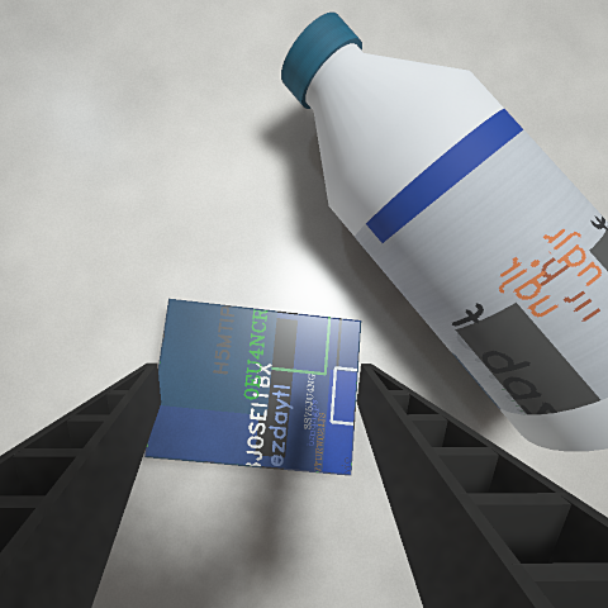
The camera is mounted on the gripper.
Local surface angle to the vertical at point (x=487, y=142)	90°
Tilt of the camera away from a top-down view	13°
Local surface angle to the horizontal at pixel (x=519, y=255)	26°
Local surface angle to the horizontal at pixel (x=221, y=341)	0°
